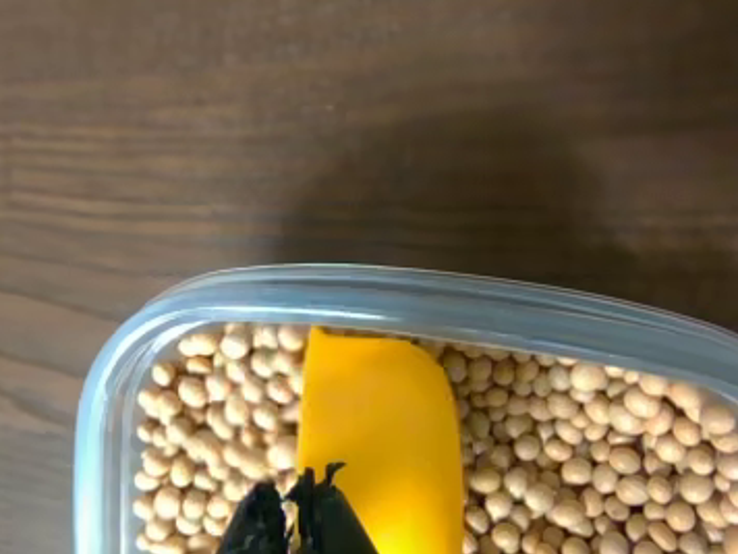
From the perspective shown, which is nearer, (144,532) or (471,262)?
(144,532)

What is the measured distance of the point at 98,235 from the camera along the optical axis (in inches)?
8.85

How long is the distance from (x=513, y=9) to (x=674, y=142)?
0.055 meters

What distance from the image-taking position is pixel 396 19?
0.652 feet

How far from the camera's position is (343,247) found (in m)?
0.208

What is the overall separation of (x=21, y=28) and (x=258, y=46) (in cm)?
9.0

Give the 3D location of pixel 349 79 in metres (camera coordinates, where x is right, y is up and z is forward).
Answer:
(-0.007, 0.058, 0.203)

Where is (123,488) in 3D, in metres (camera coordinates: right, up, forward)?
(-0.061, -0.052, 0.158)

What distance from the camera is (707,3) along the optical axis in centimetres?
18.4

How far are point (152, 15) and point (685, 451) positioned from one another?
19.5cm

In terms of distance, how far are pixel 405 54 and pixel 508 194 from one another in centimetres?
5.0

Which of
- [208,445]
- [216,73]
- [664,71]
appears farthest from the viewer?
[216,73]

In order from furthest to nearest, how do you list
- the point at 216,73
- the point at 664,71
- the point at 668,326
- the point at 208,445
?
the point at 216,73, the point at 664,71, the point at 208,445, the point at 668,326

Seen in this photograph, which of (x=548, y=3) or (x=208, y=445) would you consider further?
(x=548, y=3)

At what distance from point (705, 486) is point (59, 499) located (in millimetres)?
212

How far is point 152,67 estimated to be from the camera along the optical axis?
0.706 ft

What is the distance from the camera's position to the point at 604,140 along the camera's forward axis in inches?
7.54

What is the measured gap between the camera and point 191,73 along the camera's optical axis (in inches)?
8.37

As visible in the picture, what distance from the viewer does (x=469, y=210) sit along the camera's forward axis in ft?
0.655

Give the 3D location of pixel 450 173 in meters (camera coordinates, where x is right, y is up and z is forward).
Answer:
(0.022, 0.030, 0.200)

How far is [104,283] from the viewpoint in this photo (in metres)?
0.226

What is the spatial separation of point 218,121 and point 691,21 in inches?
5.20

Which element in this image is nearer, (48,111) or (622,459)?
(622,459)
